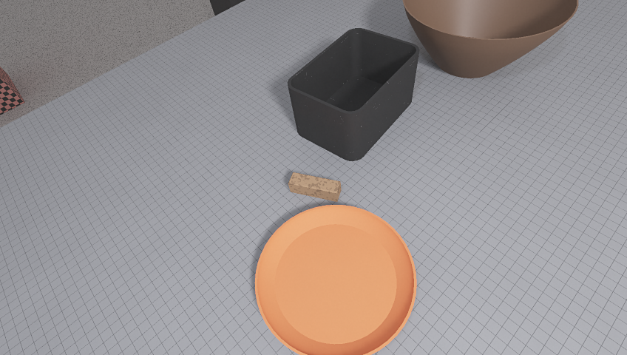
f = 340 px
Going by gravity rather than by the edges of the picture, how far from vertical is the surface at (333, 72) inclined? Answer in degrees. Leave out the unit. 0
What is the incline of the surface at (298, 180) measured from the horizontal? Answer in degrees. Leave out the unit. 1
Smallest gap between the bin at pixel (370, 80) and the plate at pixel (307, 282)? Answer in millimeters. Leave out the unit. 66
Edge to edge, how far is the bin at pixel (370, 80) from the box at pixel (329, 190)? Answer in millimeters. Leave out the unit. 40
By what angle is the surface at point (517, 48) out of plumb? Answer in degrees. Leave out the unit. 26
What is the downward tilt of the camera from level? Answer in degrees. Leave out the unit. 52
